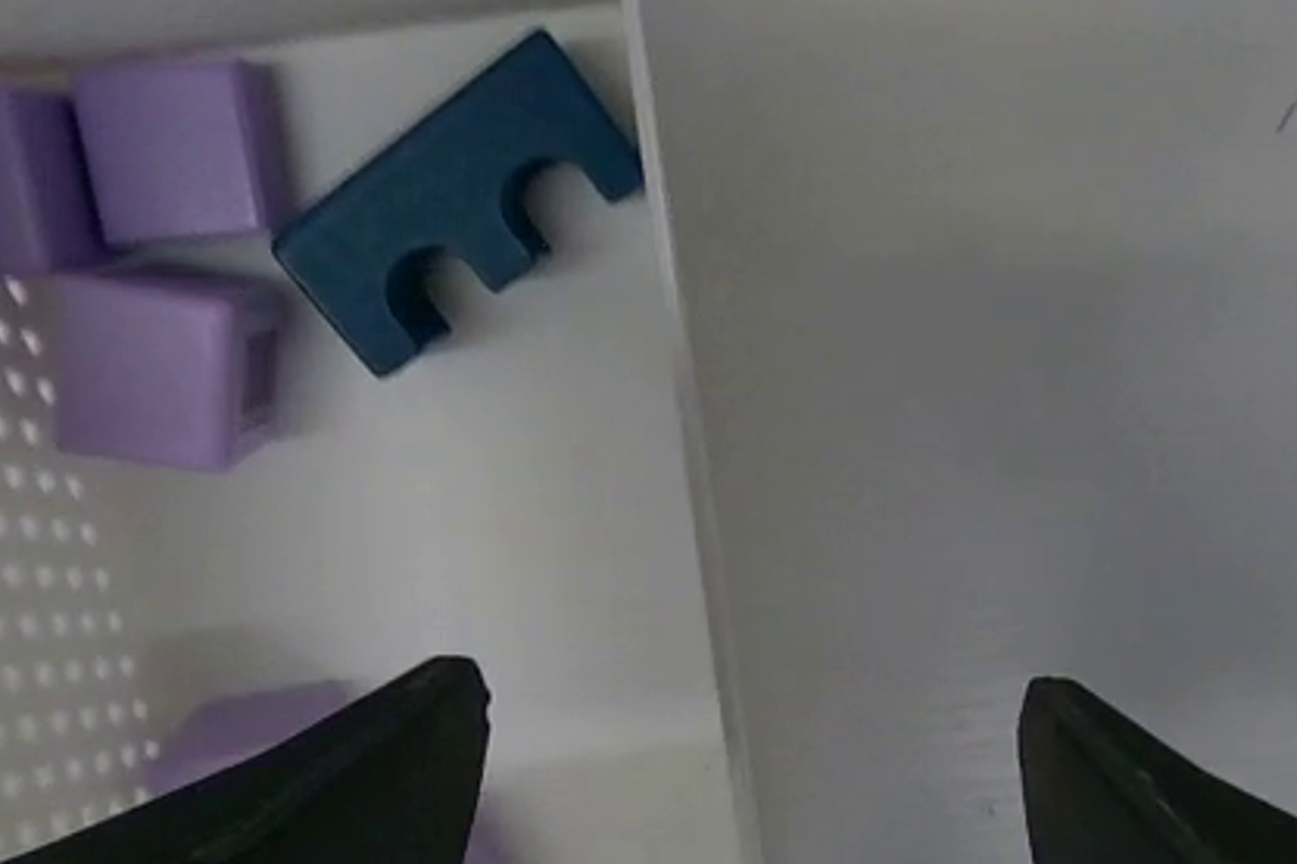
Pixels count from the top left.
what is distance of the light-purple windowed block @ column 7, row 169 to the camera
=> Around 21.3 cm.
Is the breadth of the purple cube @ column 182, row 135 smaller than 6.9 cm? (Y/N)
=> Y
